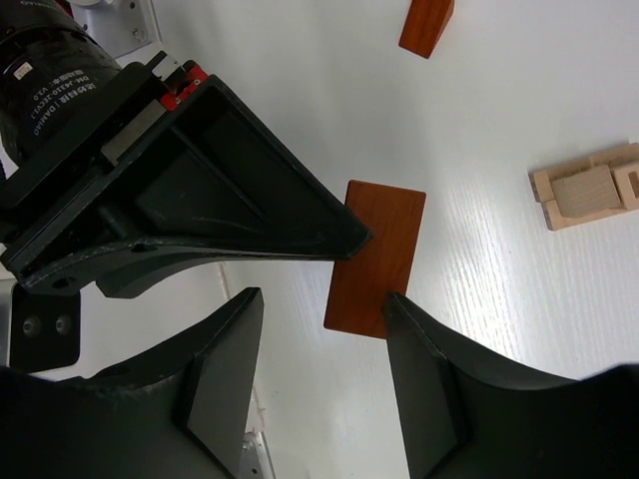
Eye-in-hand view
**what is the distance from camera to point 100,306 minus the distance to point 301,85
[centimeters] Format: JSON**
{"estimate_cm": 8.2}

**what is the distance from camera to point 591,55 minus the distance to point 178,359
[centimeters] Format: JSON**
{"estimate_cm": 21.8}

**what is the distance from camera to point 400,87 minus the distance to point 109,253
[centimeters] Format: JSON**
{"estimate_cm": 20.0}

